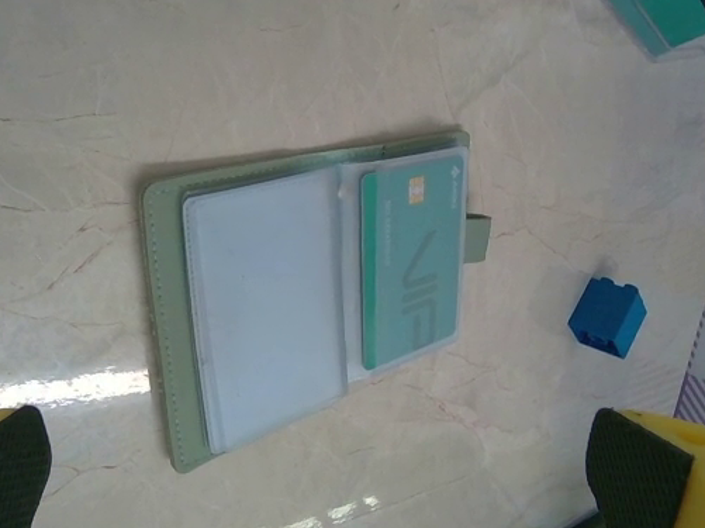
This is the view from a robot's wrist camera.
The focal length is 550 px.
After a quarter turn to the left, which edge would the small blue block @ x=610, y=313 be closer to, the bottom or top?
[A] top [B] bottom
[A] top

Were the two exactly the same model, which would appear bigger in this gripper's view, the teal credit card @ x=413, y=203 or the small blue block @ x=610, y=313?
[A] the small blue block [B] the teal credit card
[B] the teal credit card

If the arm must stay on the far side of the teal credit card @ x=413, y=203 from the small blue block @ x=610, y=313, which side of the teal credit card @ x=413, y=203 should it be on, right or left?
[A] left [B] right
[A] left

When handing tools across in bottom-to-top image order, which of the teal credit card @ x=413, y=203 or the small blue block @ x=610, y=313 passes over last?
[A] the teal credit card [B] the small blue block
[A] the teal credit card

